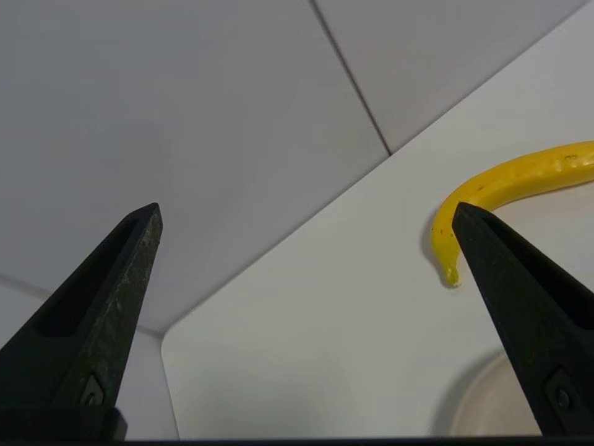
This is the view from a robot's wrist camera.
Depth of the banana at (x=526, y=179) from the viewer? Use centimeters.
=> 37.7 centimeters
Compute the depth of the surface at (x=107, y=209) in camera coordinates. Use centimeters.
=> 40.9 centimeters
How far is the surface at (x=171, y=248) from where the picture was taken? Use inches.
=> 18.6 inches
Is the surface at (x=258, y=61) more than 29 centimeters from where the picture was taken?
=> Yes
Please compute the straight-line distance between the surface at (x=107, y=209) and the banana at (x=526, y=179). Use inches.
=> 16.2 inches
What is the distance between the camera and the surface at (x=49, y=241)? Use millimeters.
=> 403 millimeters
